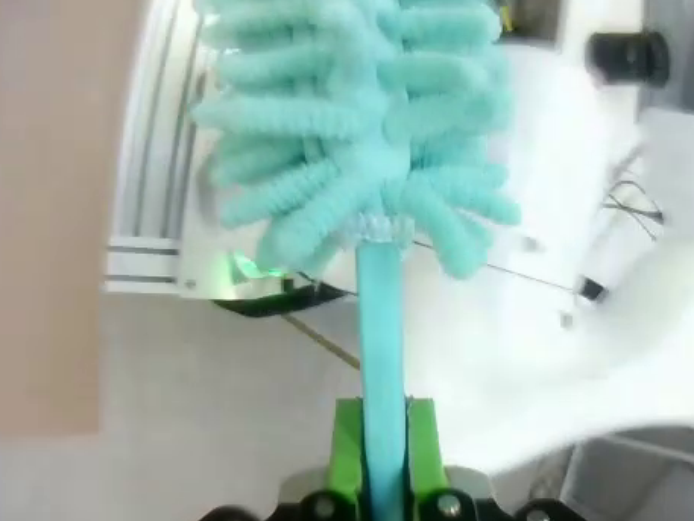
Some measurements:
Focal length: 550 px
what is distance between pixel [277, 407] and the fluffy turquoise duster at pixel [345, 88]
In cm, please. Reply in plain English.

Straight-line distance, pixel [277, 407] to the fluffy turquoise duster at pixel [345, 88]: 157.7 centimeters.

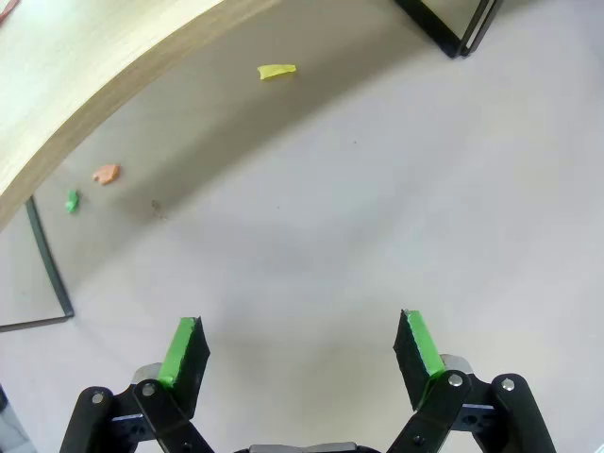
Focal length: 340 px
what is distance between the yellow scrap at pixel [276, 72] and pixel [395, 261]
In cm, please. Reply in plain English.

Straight-line distance, the yellow scrap at pixel [276, 72] to pixel [395, 261]: 17.2 centimeters.

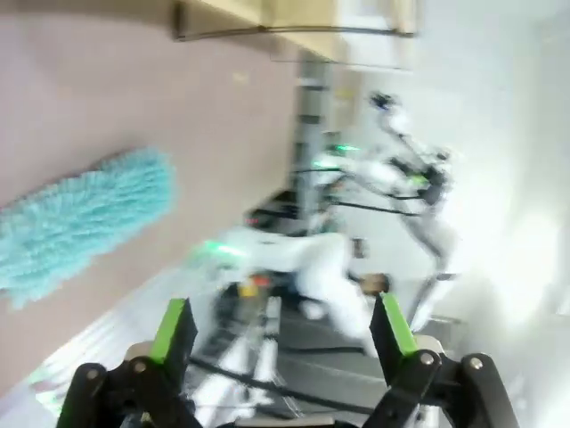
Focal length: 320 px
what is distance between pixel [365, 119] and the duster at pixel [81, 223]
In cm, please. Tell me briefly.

Straight-line distance, pixel [365, 119] to the duster at pixel [81, 223]: 327.0 centimeters.

